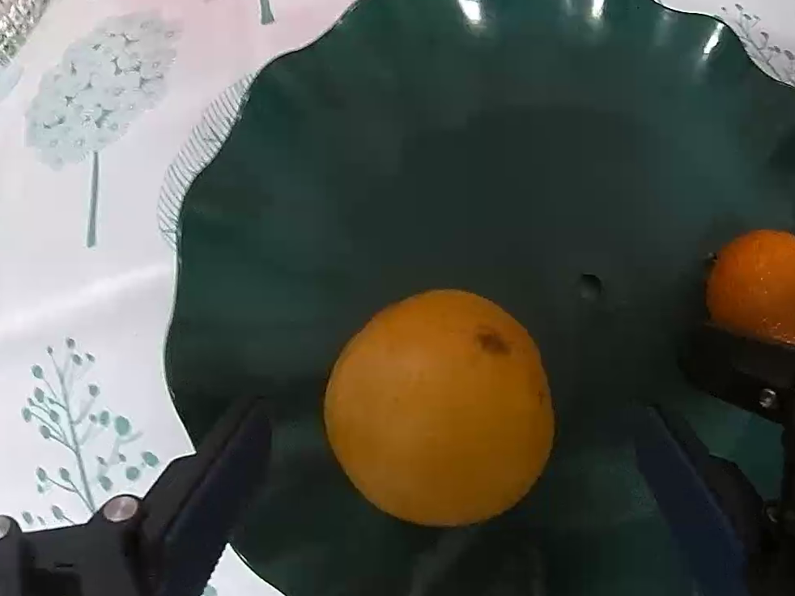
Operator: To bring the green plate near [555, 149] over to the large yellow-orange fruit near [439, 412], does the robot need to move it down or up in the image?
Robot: down
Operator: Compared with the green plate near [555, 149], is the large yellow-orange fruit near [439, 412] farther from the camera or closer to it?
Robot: closer
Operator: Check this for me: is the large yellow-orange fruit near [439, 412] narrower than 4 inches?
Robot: yes
